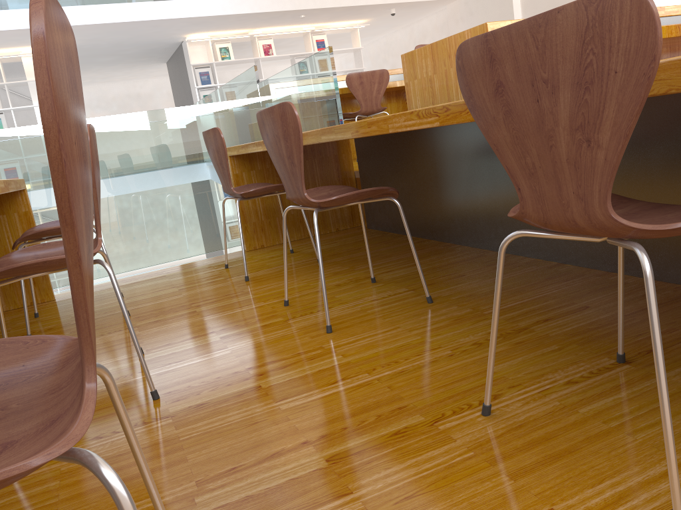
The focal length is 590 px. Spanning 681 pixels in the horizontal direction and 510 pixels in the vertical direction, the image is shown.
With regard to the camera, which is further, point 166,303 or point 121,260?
point 121,260

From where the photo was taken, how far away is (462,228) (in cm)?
266

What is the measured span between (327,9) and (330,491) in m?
8.35

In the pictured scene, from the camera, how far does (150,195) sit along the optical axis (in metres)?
3.21

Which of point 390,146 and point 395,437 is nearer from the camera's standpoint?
point 395,437

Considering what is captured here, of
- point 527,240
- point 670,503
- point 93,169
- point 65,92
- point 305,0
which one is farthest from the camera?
point 305,0

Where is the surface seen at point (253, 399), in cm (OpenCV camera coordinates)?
(-21, 34, 139)

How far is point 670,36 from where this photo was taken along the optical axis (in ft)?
7.68

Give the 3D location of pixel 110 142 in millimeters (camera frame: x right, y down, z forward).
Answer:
(-1202, -590, 3085)

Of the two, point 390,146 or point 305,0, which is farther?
point 305,0

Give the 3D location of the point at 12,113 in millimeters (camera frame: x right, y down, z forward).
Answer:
(-4417, -1915, 7953)

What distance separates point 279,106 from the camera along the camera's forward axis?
1.73m

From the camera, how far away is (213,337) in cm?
191

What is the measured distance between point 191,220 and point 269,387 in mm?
2061

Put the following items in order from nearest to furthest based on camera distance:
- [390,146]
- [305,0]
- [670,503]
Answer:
[670,503], [390,146], [305,0]

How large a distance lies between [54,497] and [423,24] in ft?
34.3

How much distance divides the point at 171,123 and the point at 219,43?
253 inches

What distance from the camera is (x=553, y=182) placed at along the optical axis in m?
0.89

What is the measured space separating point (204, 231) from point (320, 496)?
101 inches

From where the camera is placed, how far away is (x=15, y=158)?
2889 millimetres

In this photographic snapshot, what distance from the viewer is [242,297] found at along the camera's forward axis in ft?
7.83

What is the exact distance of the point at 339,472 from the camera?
103 centimetres

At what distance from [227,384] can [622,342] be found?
0.94m
